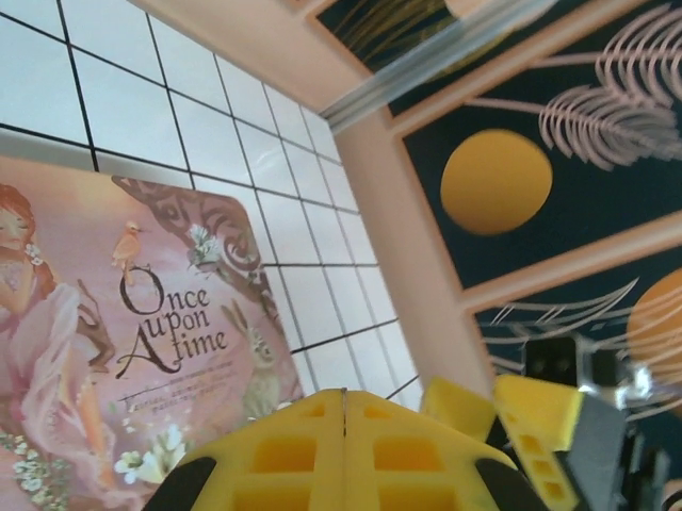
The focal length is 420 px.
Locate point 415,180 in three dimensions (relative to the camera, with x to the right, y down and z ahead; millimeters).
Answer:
(141, -144, 782)

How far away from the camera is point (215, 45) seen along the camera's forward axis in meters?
0.557

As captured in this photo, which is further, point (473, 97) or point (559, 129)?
point (473, 97)

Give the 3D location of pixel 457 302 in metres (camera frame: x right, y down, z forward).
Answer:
(0.207, 0.078, 0.736)

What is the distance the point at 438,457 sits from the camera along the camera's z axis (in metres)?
0.067

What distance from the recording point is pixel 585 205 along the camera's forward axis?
648mm

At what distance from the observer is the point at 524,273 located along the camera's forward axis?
0.689 meters

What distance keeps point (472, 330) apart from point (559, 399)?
542mm

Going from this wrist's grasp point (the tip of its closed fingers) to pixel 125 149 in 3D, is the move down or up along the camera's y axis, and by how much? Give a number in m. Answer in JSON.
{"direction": "up", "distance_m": 0.128}

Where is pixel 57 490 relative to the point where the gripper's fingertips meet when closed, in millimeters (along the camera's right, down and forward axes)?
(-110, 55, 67)

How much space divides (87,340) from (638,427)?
72.0cm

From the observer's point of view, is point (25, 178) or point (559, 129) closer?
point (25, 178)

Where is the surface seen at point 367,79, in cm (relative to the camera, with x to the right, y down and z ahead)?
(5.3, -33.5, 78.8)

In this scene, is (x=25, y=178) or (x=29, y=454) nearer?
(x=29, y=454)

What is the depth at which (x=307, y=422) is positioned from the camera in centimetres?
7.6

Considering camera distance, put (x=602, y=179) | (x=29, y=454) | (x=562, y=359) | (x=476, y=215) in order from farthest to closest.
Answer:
(x=476, y=215) → (x=602, y=179) → (x=562, y=359) → (x=29, y=454)

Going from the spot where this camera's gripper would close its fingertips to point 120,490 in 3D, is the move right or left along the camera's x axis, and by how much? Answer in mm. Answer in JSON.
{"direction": "left", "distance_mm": 95}

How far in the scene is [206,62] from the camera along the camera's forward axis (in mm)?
522

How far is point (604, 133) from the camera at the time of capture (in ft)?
2.089

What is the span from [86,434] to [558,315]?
665 millimetres

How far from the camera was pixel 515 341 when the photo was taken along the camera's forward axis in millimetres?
691

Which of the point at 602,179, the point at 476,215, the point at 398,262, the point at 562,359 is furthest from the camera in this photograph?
the point at 398,262

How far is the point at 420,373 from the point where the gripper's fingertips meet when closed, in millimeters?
668

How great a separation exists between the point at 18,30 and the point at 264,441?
0.394 m

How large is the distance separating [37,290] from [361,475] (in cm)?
18.1

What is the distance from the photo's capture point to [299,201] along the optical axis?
0.593 meters
